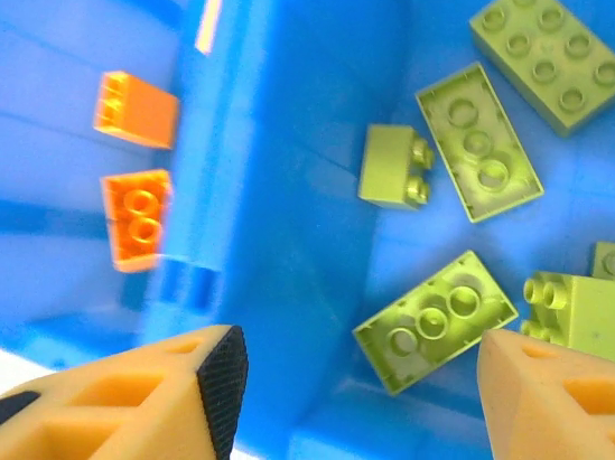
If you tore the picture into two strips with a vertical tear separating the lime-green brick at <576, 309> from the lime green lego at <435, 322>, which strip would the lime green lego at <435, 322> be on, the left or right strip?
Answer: left
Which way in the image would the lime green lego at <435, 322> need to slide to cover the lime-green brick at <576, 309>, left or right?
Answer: right
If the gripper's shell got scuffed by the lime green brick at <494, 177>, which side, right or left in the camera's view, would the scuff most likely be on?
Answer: right
